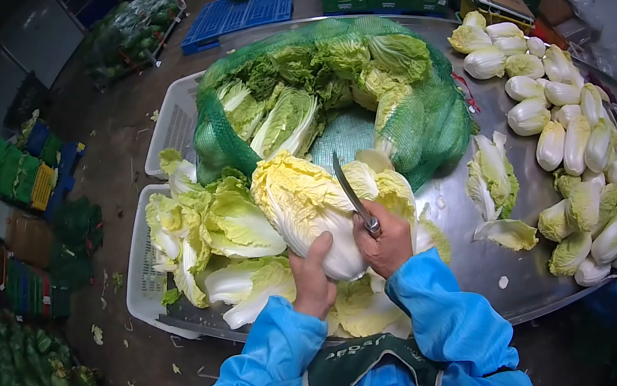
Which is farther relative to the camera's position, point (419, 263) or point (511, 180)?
point (511, 180)

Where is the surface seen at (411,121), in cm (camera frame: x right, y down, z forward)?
(23.2, -16.2, 52.4)

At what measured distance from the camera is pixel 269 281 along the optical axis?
53.1 centimetres

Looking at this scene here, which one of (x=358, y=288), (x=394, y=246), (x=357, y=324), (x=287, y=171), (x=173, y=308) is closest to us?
(x=394, y=246)

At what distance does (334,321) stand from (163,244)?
476 mm

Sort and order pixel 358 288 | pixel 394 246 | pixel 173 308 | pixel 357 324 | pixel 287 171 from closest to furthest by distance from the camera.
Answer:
pixel 394 246 < pixel 287 171 < pixel 357 324 < pixel 358 288 < pixel 173 308

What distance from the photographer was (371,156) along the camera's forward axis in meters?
0.560

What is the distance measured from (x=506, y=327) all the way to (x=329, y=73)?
645 millimetres

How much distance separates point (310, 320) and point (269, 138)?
42.2 cm

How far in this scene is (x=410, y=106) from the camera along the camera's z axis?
52.0 cm

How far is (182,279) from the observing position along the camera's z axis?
555 mm

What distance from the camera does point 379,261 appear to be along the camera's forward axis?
0.304 meters

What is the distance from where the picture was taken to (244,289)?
530mm

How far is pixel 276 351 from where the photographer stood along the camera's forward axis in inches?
11.63

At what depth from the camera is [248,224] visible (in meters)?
0.597

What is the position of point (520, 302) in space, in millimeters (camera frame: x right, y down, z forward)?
(554, 284, 438)

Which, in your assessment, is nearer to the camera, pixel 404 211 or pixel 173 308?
pixel 404 211

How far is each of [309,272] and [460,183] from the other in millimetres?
486

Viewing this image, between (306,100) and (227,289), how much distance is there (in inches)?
19.28

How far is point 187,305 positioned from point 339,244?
1.630ft

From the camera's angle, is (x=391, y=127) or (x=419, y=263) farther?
(x=391, y=127)

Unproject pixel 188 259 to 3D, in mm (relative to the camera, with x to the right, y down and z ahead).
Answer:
(-298, 166, 566)

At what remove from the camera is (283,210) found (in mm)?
324
